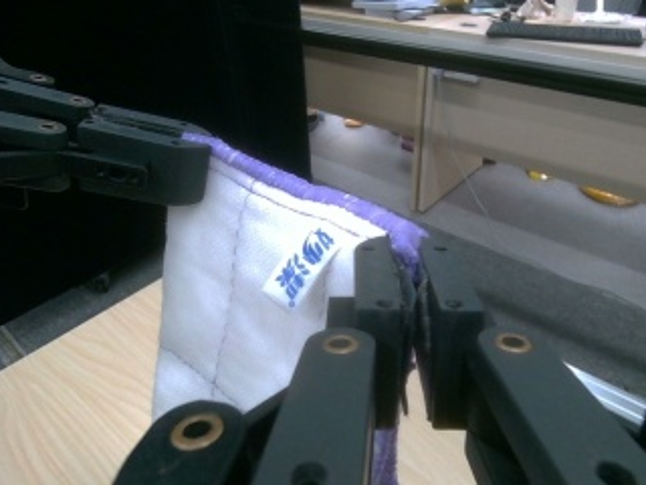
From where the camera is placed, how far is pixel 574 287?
141.8cm

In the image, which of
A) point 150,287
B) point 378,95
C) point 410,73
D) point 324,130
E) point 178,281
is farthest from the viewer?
point 324,130

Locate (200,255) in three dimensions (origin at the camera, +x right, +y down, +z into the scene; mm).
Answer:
(-48, 5, 179)

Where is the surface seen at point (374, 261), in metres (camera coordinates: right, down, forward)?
(0.011, 0.004, 0.093)

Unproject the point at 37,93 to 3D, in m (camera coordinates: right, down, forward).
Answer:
(-0.097, -0.050, 0.156)

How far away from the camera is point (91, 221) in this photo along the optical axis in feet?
4.678

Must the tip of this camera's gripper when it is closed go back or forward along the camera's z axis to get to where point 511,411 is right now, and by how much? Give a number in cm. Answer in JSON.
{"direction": "back", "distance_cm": 5.7}

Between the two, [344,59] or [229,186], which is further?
[344,59]

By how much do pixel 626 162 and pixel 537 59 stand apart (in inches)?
24.08

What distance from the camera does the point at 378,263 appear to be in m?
0.092

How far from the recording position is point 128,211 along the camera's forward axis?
4.944 ft

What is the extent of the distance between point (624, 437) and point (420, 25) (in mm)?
1561

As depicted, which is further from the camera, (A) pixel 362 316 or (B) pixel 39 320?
(B) pixel 39 320

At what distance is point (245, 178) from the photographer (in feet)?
0.513

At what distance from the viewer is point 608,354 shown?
1.199 m

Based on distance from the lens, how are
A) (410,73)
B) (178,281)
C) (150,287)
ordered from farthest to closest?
(410,73) → (150,287) → (178,281)

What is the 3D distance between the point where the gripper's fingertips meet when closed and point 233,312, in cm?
8.6

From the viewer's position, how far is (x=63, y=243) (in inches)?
54.55

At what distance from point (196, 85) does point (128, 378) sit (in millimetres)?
1107

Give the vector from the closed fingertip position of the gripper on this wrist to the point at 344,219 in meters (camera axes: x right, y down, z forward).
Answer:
(-0.012, -0.013, 0.016)

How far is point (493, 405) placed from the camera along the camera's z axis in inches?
2.38

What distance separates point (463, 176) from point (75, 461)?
1.834 metres

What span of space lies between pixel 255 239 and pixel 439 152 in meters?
1.682

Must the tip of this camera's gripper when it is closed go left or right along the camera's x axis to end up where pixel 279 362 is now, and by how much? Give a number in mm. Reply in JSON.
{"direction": "left", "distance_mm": 34}

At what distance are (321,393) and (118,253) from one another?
5.389ft

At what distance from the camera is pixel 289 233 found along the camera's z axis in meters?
0.146

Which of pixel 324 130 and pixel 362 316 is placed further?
pixel 324 130
